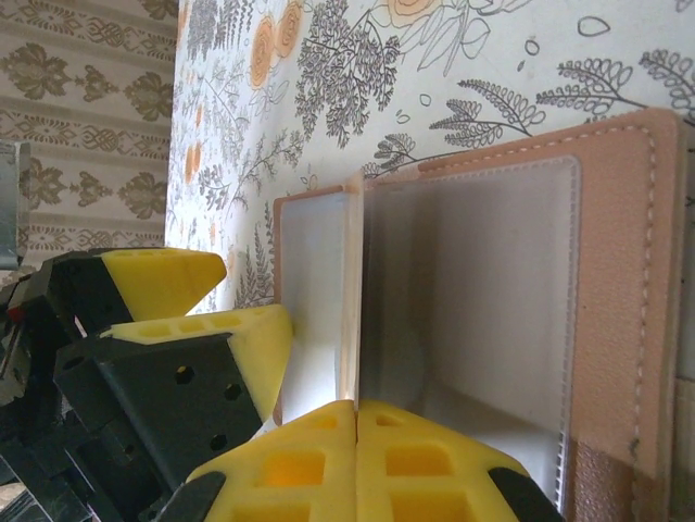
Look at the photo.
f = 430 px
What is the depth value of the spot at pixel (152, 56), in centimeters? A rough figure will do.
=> 60 centimeters
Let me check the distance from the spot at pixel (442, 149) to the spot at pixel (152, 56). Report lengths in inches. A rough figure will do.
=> 25 inches
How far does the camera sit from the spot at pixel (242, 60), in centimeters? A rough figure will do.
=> 28 centimeters
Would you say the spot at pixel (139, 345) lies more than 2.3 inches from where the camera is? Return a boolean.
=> true
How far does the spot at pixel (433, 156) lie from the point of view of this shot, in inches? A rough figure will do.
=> 5 inches
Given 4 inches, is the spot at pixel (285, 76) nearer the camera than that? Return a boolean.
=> false
